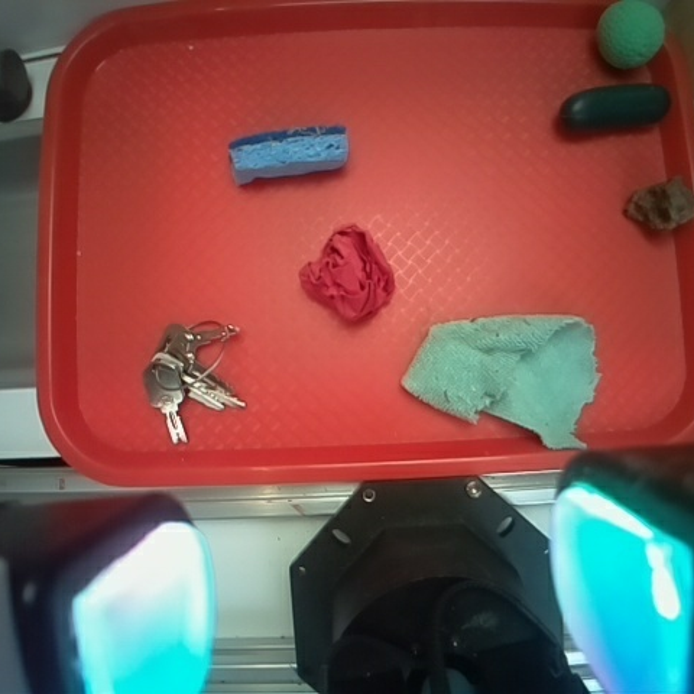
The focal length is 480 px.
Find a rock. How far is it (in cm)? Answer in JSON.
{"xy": [662, 206], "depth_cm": 28.5}
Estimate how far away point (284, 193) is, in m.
0.293
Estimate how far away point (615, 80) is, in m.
0.303
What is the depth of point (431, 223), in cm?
29.5
